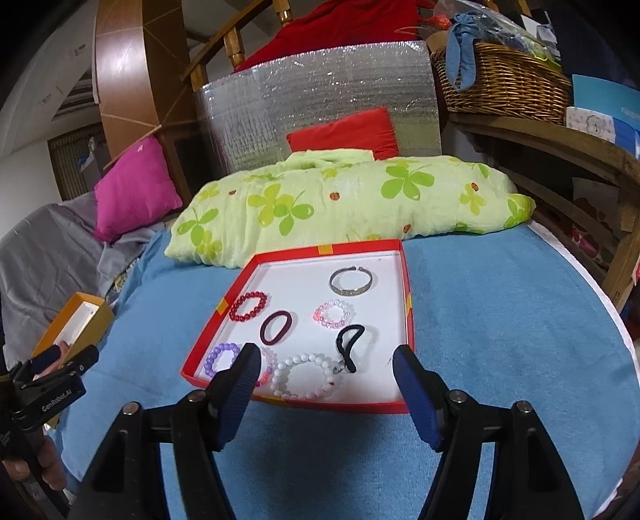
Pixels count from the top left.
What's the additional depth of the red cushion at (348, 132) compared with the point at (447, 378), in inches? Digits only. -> 23.1
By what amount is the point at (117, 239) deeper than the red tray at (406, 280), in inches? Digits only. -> 13.8
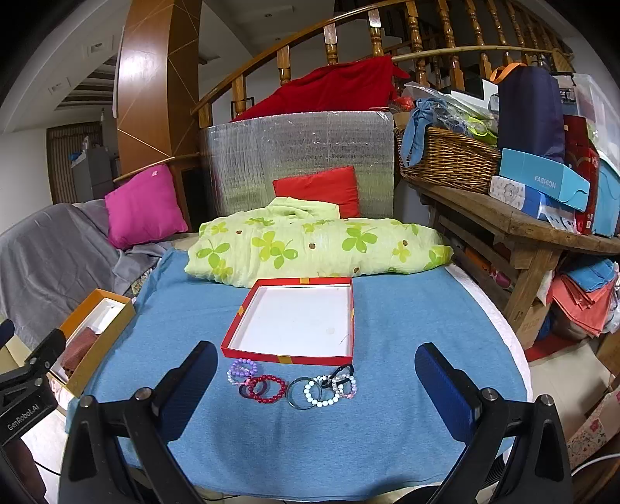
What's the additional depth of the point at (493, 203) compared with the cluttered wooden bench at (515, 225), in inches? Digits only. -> 5.6
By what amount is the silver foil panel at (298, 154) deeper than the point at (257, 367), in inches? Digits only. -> 26.1
